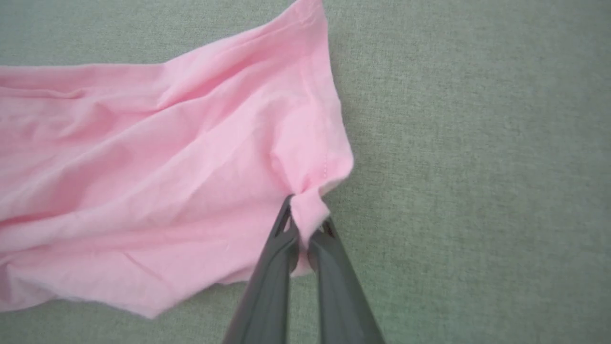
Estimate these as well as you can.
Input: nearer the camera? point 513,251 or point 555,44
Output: Point 513,251
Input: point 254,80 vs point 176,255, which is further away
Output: Point 254,80
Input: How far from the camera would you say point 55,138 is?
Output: 158 millimeters
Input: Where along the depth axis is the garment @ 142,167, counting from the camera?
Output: 150 millimeters
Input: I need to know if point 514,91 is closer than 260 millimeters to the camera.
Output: Yep
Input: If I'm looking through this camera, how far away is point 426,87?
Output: 153 millimeters
